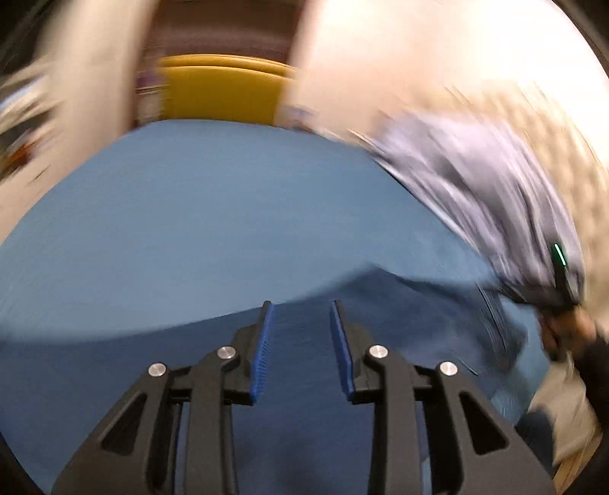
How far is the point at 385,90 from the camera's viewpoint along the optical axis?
1883mm

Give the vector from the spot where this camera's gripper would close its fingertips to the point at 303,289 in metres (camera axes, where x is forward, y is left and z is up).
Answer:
(0.162, 0.002, -0.013)

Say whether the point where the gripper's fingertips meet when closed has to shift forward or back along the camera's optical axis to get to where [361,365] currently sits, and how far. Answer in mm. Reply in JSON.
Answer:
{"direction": "back", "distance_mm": 59}

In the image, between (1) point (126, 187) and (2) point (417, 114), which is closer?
(1) point (126, 187)

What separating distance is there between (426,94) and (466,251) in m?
1.788

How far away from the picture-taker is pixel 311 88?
182.6cm

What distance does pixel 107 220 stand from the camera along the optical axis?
26.9 cm

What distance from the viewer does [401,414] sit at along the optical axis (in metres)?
0.047

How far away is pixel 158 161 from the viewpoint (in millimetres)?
468

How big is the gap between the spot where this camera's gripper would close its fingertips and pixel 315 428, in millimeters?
122

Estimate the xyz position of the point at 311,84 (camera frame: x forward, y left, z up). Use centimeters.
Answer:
(180.4, -5.1, 154.6)

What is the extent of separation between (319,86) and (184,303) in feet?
7.470

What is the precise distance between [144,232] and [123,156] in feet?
1.209

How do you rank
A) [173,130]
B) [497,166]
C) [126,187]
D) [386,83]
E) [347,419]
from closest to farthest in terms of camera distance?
[347,419] → [126,187] → [497,166] → [173,130] → [386,83]

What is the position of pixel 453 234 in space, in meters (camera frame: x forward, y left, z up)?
(0.691, -0.502, 0.056)

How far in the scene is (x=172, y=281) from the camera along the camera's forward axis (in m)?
0.239

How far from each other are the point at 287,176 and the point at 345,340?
1.836 feet

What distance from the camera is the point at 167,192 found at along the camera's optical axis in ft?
1.229

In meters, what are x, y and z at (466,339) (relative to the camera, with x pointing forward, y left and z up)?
(0.290, -0.254, -0.140)

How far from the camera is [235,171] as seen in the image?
1.727ft

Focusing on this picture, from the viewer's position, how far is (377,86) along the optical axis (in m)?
1.855

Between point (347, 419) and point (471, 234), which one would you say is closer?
point (347, 419)

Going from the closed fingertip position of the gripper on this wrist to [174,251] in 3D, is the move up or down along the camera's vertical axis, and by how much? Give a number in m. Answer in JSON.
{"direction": "up", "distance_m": 0.034}

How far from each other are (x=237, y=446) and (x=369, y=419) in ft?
0.402

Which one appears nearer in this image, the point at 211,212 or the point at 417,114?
the point at 211,212

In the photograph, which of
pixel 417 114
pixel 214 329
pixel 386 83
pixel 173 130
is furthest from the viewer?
pixel 386 83

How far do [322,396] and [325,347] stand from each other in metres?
0.056
